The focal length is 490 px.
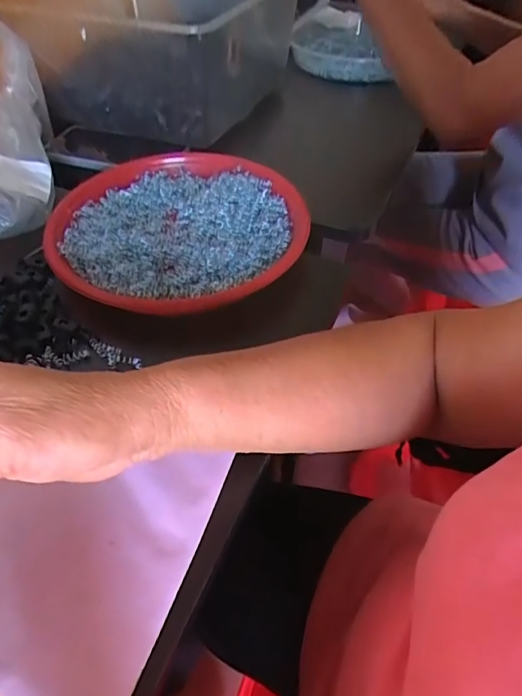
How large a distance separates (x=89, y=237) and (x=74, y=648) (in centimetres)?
33.0

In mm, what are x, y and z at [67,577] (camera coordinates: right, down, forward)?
(-107, 127, 272)

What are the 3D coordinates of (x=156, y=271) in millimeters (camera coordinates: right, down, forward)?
(-92, -68, 436)

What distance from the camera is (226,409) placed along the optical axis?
0.875 feet

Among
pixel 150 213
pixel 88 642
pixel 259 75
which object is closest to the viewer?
pixel 88 642

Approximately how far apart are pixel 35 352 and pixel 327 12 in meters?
0.801

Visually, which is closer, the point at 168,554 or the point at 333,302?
the point at 168,554

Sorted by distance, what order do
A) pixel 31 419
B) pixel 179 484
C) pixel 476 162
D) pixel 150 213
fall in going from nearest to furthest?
pixel 31 419
pixel 179 484
pixel 150 213
pixel 476 162

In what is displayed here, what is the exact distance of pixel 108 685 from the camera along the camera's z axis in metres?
0.243

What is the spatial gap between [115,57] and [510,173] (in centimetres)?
54.4

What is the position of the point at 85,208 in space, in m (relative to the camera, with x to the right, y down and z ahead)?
(-0.173, -0.138, 0.488)

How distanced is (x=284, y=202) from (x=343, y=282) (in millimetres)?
103

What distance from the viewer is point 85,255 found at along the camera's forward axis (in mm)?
435

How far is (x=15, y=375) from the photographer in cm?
21.4

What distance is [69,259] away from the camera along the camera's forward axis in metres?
0.435

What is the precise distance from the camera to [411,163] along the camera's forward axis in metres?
0.868

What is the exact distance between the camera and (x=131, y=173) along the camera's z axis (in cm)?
53.1

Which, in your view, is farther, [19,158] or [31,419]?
[19,158]

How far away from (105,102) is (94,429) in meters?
0.491

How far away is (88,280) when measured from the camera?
416 mm

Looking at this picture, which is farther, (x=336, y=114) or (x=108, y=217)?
(x=336, y=114)

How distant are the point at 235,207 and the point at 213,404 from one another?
26.8 centimetres

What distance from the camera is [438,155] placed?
0.855 metres
